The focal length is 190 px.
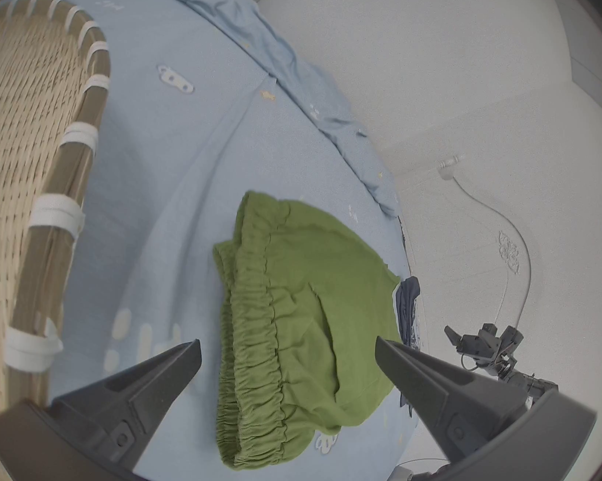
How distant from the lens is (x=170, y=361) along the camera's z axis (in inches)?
2.29

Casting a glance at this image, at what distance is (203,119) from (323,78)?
59.4 centimetres

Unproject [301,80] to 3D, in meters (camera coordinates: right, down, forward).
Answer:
(0.008, -0.403, 0.397)

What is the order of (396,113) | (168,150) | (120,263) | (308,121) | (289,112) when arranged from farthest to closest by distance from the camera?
(396,113)
(308,121)
(289,112)
(168,150)
(120,263)

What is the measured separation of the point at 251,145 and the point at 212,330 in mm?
205

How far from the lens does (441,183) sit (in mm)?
1050

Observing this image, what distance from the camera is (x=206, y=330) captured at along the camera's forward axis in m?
0.110

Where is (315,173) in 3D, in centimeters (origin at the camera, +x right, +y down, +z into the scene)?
(2.8, -12.4, 34.1)

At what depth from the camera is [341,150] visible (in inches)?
21.08

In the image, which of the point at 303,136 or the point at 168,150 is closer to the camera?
the point at 168,150

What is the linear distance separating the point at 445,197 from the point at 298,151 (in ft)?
3.703

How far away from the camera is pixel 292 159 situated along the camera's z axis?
28.5 centimetres

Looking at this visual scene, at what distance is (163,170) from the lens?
11.7cm

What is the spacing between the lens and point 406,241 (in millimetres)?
1076

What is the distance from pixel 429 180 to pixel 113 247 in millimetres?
1472

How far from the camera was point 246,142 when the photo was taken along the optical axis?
20.9cm

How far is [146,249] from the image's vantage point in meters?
0.094

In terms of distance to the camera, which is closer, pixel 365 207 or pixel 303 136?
pixel 303 136

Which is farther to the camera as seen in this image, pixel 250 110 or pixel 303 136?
pixel 303 136

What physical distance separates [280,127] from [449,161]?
1.345m

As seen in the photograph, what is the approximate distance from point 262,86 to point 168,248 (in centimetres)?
35.2

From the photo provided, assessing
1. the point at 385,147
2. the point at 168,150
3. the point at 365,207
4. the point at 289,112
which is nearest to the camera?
the point at 168,150

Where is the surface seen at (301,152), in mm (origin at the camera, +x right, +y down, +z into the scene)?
(2, -156, 323)
